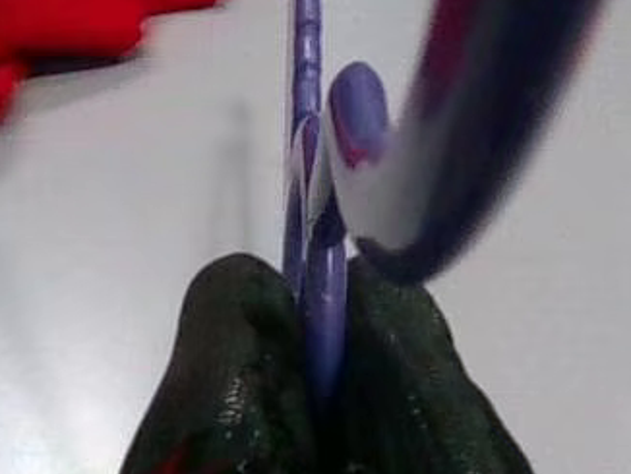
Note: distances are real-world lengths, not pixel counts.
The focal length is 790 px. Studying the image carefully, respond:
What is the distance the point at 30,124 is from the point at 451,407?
303mm

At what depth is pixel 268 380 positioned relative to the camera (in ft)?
0.221

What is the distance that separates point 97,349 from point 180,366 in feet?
0.571

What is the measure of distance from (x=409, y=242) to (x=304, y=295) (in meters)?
0.019

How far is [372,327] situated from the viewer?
0.075 m

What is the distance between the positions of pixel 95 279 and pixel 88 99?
121mm

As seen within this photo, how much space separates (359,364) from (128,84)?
31.4cm

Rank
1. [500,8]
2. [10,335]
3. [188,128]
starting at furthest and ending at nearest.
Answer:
[188,128] → [10,335] → [500,8]

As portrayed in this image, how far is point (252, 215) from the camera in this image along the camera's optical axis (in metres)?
0.290

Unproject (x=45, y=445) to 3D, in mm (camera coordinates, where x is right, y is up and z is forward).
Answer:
(-73, -57, 207)

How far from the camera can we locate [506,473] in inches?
2.51

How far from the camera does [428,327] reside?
2.99 inches

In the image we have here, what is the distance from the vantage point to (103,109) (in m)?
0.343

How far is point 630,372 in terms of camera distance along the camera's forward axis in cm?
24.1

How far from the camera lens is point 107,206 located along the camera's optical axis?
290 mm

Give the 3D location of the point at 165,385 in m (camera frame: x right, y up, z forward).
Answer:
(-0.014, -0.013, 0.070)

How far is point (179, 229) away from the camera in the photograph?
28.2 centimetres

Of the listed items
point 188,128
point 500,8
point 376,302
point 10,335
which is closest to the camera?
point 500,8

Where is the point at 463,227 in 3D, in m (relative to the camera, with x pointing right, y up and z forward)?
(0.011, 0.001, 0.062)

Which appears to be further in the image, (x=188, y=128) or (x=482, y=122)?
(x=188, y=128)

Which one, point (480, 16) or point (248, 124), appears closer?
point (480, 16)

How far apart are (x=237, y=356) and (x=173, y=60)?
0.335 metres

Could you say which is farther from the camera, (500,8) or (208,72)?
(208,72)
